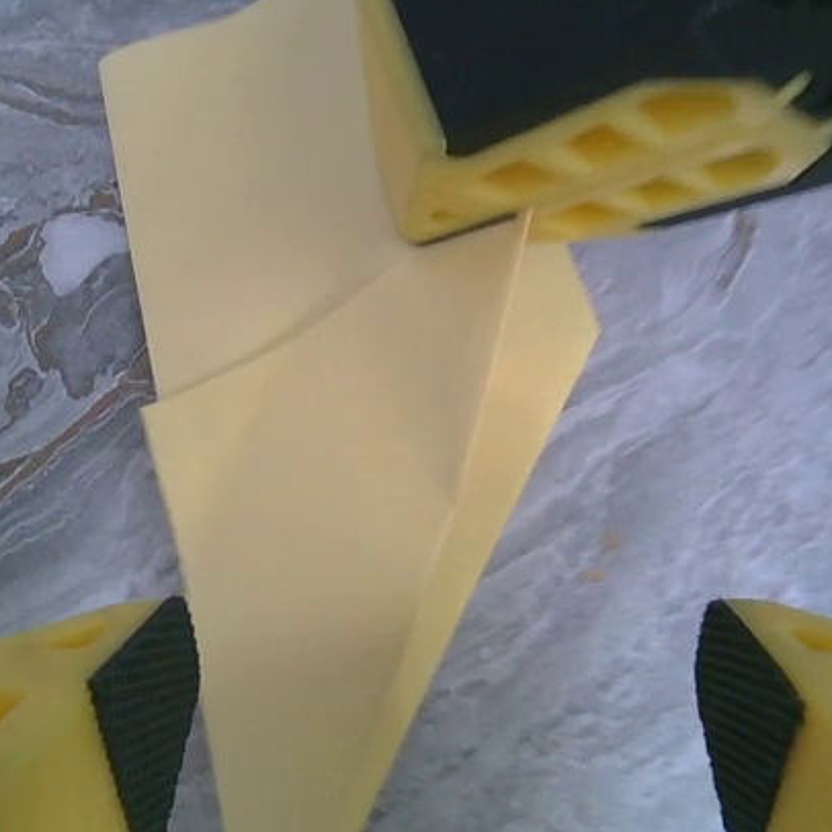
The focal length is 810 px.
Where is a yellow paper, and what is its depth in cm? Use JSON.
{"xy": [271, 337], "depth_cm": 16.9}
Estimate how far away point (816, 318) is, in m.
0.184
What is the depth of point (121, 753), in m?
0.075
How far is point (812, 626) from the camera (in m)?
0.081
